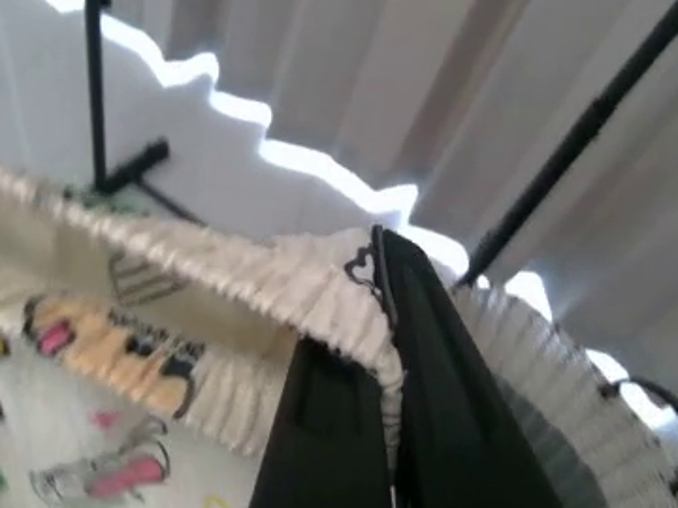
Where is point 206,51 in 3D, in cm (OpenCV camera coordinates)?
(-34.0, -51.7, 155.1)

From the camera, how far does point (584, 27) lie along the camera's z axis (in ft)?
3.331

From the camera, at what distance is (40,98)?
140.1 cm

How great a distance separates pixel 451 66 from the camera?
3.949 feet

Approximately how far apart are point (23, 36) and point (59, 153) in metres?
0.386

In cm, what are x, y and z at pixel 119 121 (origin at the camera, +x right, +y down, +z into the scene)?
(-52.3, -31.6, 143.5)

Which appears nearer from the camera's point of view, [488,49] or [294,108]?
[488,49]

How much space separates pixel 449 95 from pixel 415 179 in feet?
0.773

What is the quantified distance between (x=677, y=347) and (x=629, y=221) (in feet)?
1.069

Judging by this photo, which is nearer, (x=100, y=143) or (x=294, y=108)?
(x=100, y=143)

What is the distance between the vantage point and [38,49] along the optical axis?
4.842ft

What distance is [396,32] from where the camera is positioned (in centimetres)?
122.0

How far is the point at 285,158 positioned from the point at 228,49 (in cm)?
30.4

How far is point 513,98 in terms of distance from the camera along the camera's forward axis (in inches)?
45.85

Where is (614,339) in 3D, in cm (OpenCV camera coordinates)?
(61.5, 19.1, 137.6)

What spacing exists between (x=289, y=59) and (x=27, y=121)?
610mm

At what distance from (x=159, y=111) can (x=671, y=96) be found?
1095mm

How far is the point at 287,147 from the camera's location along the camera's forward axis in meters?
1.517

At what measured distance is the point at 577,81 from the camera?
1.074 meters

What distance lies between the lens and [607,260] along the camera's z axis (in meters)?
1.254
